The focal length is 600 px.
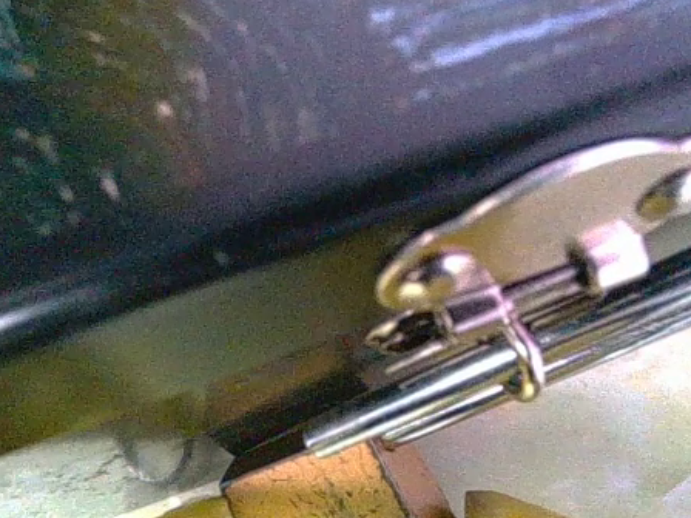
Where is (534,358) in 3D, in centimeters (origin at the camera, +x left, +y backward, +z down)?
(-1.9, -6.0, 1.0)

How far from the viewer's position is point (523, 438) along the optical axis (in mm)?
105

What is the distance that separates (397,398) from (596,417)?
5.7cm

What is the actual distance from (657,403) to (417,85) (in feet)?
0.304

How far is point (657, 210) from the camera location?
0.155 ft

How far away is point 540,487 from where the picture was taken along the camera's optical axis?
0.102 meters

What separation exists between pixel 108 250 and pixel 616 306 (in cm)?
5.1

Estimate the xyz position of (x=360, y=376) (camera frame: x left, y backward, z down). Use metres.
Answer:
(-0.002, -0.066, 0.013)

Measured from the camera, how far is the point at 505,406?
108mm

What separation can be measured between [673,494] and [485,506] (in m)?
0.041

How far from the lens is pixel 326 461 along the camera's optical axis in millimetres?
75

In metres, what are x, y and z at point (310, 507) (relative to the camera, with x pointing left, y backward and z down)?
(0.005, -0.077, 0.033)

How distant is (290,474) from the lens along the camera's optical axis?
7.6 centimetres

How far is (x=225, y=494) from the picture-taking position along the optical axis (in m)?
0.078

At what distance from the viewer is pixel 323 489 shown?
0.076 metres

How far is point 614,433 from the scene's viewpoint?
0.344ft

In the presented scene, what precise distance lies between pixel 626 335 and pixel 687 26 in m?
0.038

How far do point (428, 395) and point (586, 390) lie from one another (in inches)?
2.20
